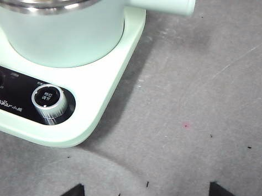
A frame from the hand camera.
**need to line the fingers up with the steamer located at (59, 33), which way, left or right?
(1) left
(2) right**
1

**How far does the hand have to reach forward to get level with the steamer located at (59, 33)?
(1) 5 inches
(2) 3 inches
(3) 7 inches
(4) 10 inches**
3

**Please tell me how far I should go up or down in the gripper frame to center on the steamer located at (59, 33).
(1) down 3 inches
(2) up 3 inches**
2

